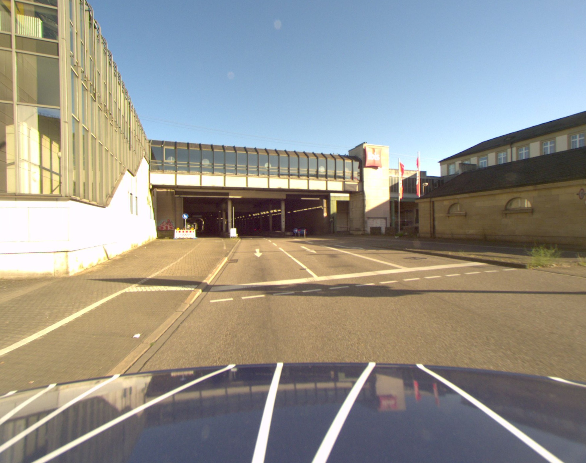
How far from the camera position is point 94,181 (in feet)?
33.9

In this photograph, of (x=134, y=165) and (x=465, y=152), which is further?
(x=465, y=152)

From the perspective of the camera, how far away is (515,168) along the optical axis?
20120 millimetres

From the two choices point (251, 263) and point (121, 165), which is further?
point (121, 165)

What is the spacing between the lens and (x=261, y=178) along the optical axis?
29560 mm

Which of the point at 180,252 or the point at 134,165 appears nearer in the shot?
the point at 180,252

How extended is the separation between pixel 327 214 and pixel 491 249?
26.2 m

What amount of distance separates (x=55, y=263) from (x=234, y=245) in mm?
14993

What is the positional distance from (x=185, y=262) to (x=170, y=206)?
23.5 metres

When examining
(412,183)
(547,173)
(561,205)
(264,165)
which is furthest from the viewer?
(412,183)

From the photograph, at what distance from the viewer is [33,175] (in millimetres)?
10142

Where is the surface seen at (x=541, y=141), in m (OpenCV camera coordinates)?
(34.54, -12.62, 39.41)

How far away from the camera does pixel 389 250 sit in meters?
15.6

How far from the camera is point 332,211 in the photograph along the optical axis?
135ft

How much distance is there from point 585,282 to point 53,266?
46.5ft

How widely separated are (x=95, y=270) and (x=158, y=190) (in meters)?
25.3

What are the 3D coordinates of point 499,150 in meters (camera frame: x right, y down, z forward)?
(32.58, -12.79, 44.45)

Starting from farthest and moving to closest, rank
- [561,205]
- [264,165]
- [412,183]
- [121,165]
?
[412,183] > [264,165] > [561,205] > [121,165]

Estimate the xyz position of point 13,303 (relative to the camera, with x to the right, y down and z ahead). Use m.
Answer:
(-5.82, 1.49, 5.42)

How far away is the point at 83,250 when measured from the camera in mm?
8982

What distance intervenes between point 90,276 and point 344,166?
2963 cm

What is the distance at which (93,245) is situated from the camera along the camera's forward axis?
32.5 ft

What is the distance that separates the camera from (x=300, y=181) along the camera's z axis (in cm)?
3131
